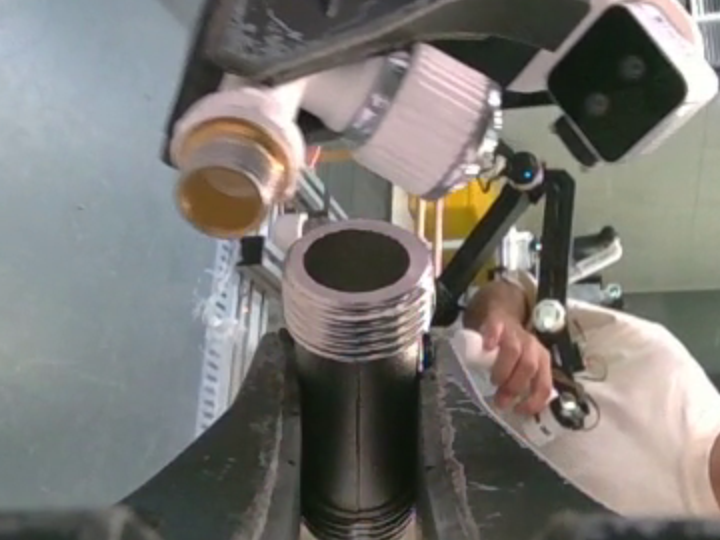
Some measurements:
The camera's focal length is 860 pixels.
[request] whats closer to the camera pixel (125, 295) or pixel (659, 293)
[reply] Pixel (125, 295).
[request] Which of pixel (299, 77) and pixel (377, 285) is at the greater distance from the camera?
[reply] Pixel (299, 77).
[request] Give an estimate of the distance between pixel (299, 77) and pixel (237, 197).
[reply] About 0.038m.
